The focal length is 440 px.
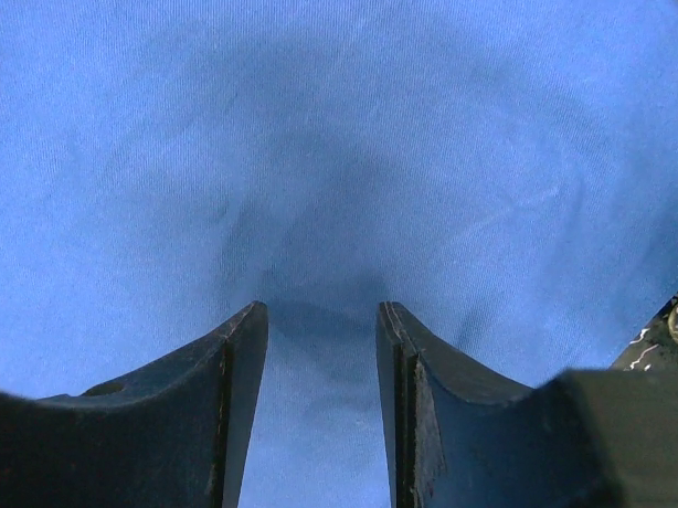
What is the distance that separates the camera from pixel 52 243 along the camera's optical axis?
0.490 feet

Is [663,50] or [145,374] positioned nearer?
[145,374]

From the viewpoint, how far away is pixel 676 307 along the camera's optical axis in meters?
0.160

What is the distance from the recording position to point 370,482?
0.182m

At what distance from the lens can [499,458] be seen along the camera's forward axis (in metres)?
0.050

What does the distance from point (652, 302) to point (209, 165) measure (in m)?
0.167

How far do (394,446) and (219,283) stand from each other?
8.2 centimetres

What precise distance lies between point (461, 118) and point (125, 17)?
0.107 m

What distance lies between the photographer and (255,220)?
0.148m

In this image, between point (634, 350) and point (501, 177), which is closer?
point (501, 177)

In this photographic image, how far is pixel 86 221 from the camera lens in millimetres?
147

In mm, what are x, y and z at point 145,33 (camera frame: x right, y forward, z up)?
(-58, 131, 66)

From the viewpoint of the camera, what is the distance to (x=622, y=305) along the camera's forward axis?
0.160 metres

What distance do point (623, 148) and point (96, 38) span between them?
6.73 inches

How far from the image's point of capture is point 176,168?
142 mm

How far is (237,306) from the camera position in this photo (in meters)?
0.157

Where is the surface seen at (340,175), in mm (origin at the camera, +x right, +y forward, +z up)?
(1, 144, 26)

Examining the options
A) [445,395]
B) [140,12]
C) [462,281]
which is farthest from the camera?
[462,281]

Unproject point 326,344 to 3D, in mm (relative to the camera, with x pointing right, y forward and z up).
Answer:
(-5, 163, -34)

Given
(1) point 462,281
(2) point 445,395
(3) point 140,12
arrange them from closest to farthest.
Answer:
(2) point 445,395 < (3) point 140,12 < (1) point 462,281

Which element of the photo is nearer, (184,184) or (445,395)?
(445,395)

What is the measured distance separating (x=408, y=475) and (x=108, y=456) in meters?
0.063
